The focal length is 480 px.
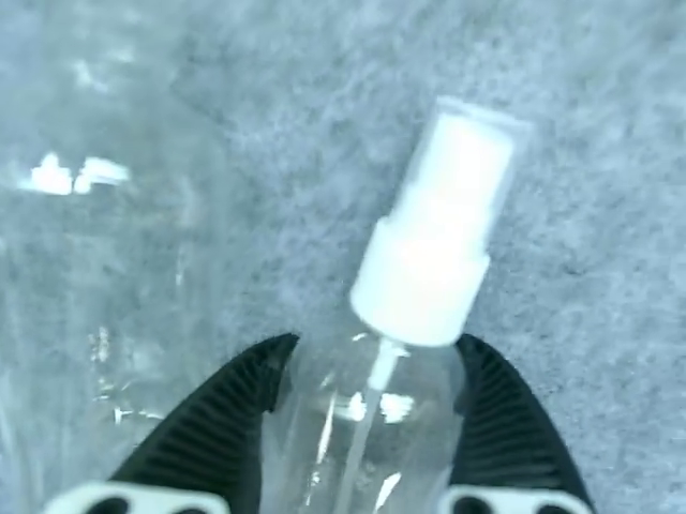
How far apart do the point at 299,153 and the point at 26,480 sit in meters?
0.144

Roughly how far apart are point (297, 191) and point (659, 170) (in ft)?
0.246

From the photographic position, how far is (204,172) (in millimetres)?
105

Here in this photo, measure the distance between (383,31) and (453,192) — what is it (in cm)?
3.3

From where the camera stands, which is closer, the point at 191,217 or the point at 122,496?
the point at 122,496

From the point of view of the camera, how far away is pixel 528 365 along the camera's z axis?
12.2cm

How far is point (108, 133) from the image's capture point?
0.103m

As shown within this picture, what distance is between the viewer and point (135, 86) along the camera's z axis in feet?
0.322

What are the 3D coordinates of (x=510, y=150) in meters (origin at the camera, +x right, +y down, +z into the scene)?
(0.029, -0.020, 0.092)

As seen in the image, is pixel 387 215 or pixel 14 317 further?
pixel 14 317

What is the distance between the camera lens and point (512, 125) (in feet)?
0.317

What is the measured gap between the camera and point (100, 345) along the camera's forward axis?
12.8 cm

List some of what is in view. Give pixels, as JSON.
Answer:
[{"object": "capped bottle", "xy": [355, 427]}]

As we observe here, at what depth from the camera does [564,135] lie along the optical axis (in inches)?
3.82

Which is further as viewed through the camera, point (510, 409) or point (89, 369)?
point (89, 369)

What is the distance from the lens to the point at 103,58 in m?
0.096

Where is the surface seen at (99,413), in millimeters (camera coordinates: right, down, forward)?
(-74, 45, 139)

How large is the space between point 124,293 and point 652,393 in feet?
0.445
